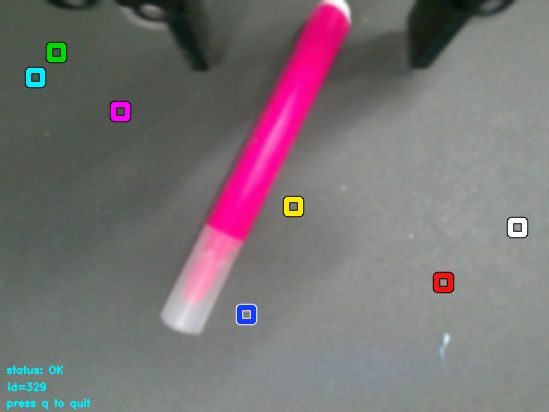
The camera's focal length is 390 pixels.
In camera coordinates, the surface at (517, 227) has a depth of 143 millimetres.
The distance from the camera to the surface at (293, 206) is 148 millimetres.
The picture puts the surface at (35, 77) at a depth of 160 millimetres.
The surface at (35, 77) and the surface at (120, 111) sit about 40 millimetres from each other.
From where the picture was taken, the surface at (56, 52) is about 161 millimetres away.
